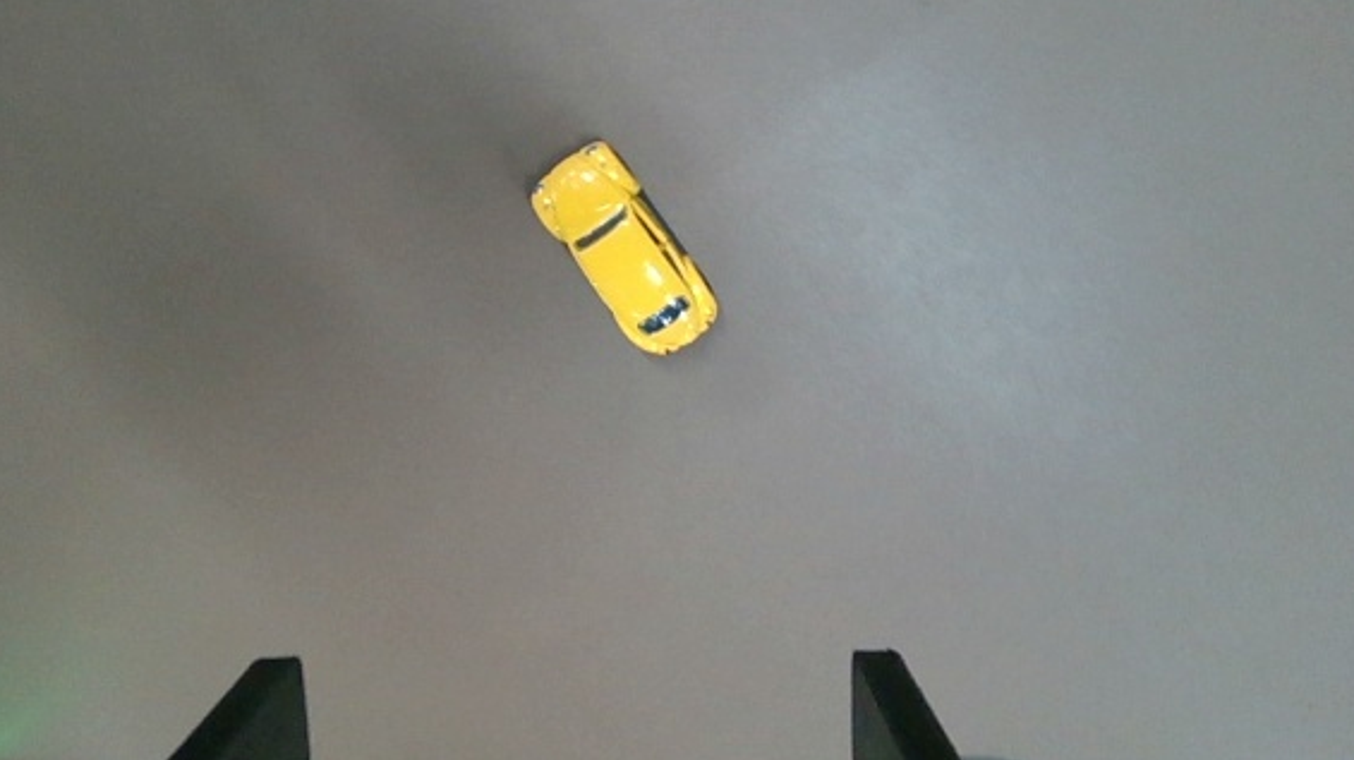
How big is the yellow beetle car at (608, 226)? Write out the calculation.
Real size ~ 10.0 cm
Endpoints: (561, 161), (691, 339)
Apparent size = sqrt((691 - 561)**2 + (339 - 161)**2) = 220 px
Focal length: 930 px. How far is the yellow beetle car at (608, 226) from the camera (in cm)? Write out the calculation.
Depth = focal length * real size / apparent size = 930 * 10.0 / 220 = 42.3 cm
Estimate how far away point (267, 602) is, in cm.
51.0
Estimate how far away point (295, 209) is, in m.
0.464
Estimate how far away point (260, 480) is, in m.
0.496
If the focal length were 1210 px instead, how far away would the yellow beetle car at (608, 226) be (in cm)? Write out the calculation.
Depth = focal length * real size / apparent size = 1210 * 10.0 / 220 = 55.0 cm
